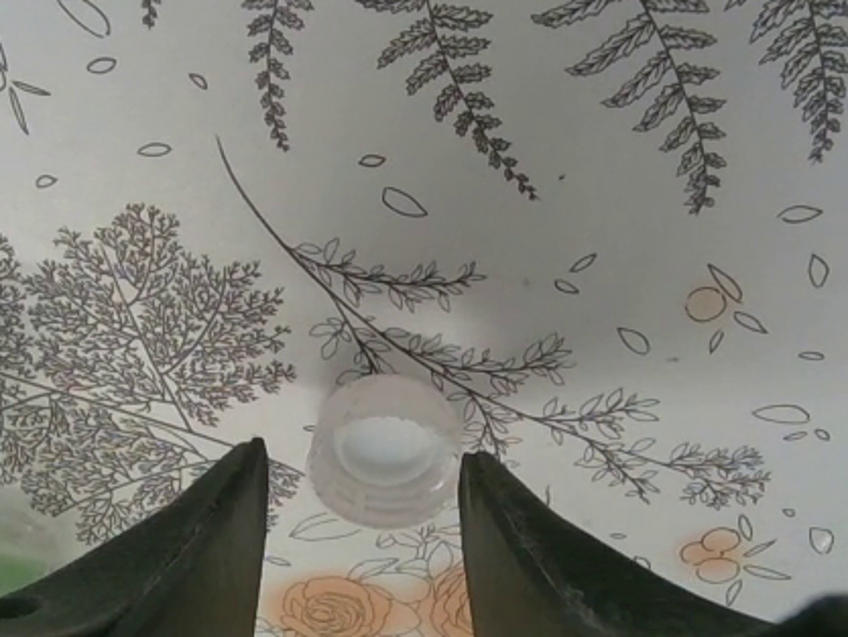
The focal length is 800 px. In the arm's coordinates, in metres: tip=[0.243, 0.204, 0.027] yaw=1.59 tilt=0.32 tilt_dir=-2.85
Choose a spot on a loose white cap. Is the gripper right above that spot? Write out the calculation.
Loose white cap: at (385, 448)
Going straight down, the gripper lands at: (364, 451)
Offset right in the picture ≈ 0.004 m
Offset up in the picture ≈ 0.001 m
Picture right, in the arm's axes = (cos(yaw), sin(yaw)) = (cos(1.59), sin(1.59)) = (-0.019, 1.000)
Picture up, in the arm's axes = (-sin(yaw), cos(yaw)) = (-1.000, -0.019)
Move = offset right × picture right + offset up × picture up = 0.004 × (-0.019, 1.000) + 0.001 × (-1.000, -0.019) = (-0.001, 0.004) m
Goal = tip + move = (0.243, 0.204) + (-0.001, 0.004) = (0.242, 0.208) m
Distance to move = √((-0.001)² + 0.004²) = 0.004 m
Lined up (within 0.02 m)? 0.004 < 0.02, so yes
